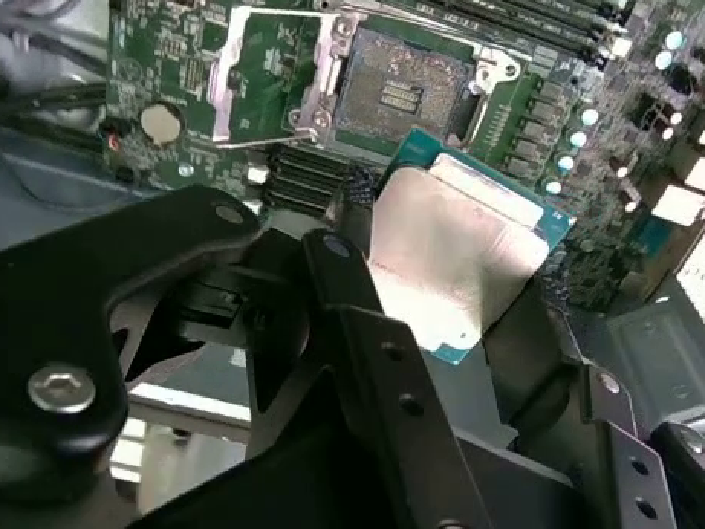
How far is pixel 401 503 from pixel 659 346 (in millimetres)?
259

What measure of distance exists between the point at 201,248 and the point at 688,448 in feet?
0.30

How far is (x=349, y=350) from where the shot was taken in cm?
8.3

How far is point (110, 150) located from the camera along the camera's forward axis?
336mm

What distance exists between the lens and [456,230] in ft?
0.46

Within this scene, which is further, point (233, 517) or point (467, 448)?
point (467, 448)

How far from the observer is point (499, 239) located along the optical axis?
0.464 feet

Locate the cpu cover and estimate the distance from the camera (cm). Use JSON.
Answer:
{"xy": [250, 78], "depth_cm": 30.9}

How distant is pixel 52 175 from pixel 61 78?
2.02 inches

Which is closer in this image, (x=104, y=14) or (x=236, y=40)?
(x=236, y=40)

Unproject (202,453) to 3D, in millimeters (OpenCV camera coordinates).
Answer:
(-99, 126, 405)

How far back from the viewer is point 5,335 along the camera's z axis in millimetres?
66

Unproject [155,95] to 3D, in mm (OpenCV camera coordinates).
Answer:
(-99, -85, 319)

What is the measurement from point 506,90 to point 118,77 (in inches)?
7.61

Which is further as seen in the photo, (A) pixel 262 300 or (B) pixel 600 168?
(B) pixel 600 168

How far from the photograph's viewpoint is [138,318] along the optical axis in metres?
0.09

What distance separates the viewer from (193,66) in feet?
1.01

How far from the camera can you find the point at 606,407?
0.350 ft
